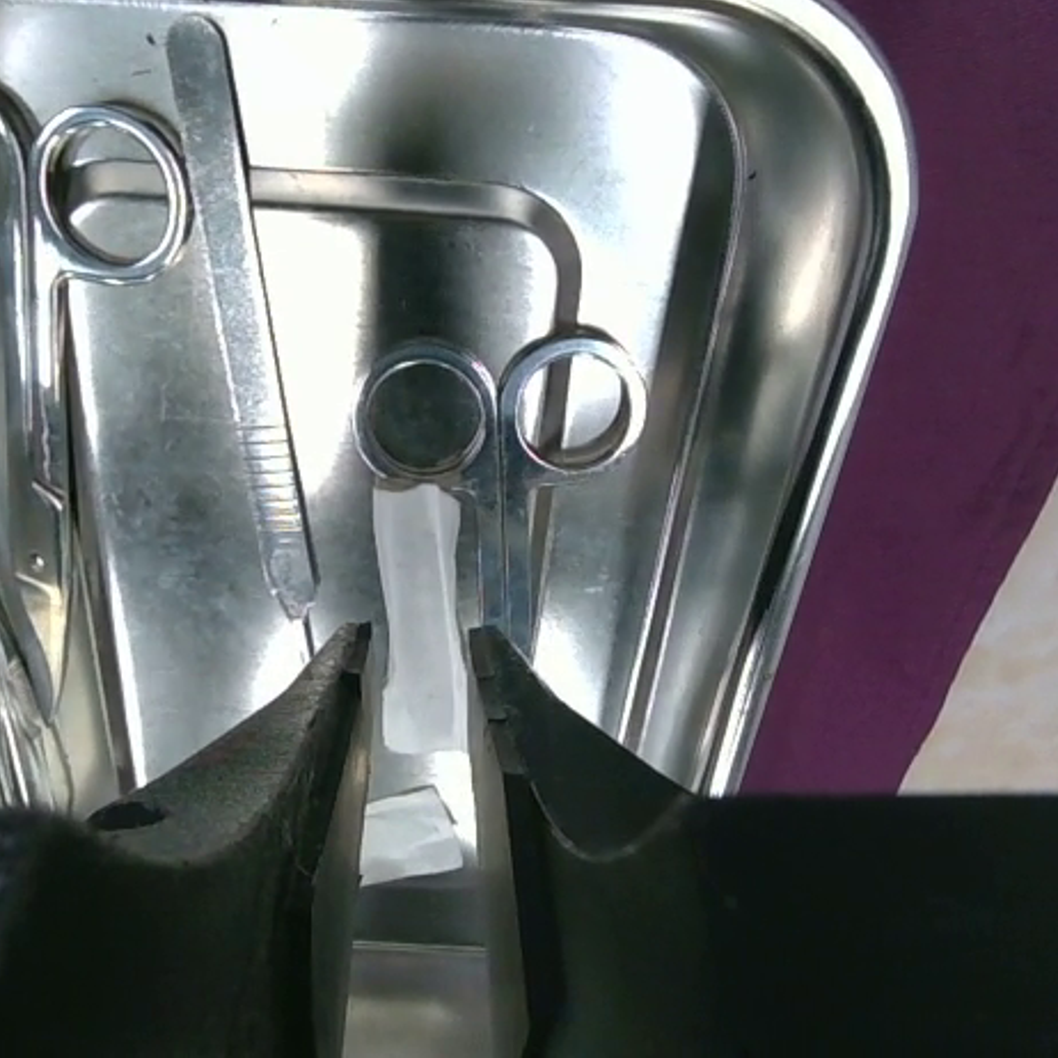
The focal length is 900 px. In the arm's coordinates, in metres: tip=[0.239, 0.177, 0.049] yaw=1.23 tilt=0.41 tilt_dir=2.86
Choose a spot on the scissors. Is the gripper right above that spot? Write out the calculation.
Scissors: at (498, 472)
Going straight down, the gripper lands at: (428, 540)
Gap right in the picture ≈ 0.013 m
Gap up in the picture ≈ 0.015 m
Picture right, in the arm's axes = (cos(yaw), sin(yaw)) = (cos(1.23), sin(1.23)) = (0.334, 0.942)
Picture up, in the arm's axes = (-sin(yaw), cos(yaw)) = (-0.942, 0.334)
Move = gap right × picture right + gap up × picture up = 0.013 × (0.334, 0.942) + 0.015 × (-0.942, 0.334) = (-0.010, 0.017) m
Target = tip + move = (0.239, 0.177) + (-0.010, 0.017) = (0.229, 0.194) m
Distance to move = √((-0.010)² + 0.017²) = 0.01972 m
Lined up (within 0.02 m)? 0.01972 < 0.02, so yes
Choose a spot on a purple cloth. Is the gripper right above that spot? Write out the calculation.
Purple cloth: at (1031, 62)
Going straight down, the gripper lands at: (428, 540)
Gap right in the picture ≈ 0.092 m
Gap up in the picture ≈ 0.087 m
Picture right, in the arm's axes = (cos(yaw), sin(yaw)) = (cos(1.23), sin(1.23)) = (0.334, 0.942)
Picture up, in the arm's axes = (-sin(yaw), cos(yaw)) = (-0.942, 0.334)
Move = gap right × picture right + gap up × picture up = 0.092 × (0.334, 0.942) + 0.087 × (-0.942, 0.334) = (-0.051, 0.116) m
Target = tip + move = (0.239, 0.177) + (-0.051, 0.116) = (0.188, 0.293) m
Distance to move = √((-0.051)² + 0.116²) = 0.127 m
Lined up (within 0.02 m)? 0.127 ≥ 0.02, so no
